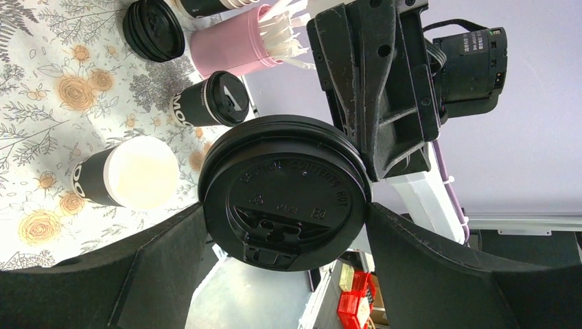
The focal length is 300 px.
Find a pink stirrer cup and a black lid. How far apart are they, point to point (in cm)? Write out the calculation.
Pink stirrer cup: pixel (230, 44), depth ≈ 52.6 cm
Black lid: pixel (285, 192), depth ≈ 13.5 cm
Difference in the image plane ≈ 25.5 cm
Depth difference = 52.6 - 13.5 = 39.1 cm
Total distance = √(difference in the image plane² + depth difference²) = √(25.5² + 39.1²) = 46.7 cm
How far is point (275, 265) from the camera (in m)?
0.160
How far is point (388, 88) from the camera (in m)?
0.194
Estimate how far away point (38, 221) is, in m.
0.332
